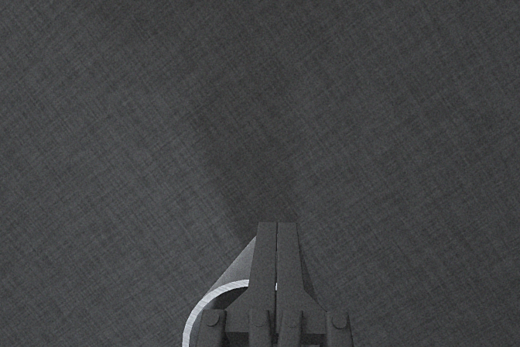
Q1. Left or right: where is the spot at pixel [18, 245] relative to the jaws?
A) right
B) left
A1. B)

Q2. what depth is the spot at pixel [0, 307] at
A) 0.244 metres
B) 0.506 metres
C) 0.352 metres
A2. A)

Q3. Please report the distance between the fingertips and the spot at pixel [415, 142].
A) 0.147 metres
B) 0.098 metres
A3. A)

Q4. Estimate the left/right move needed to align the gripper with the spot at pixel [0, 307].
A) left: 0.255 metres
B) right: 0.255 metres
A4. A)

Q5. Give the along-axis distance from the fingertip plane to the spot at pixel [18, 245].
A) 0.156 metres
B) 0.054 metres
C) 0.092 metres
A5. B)

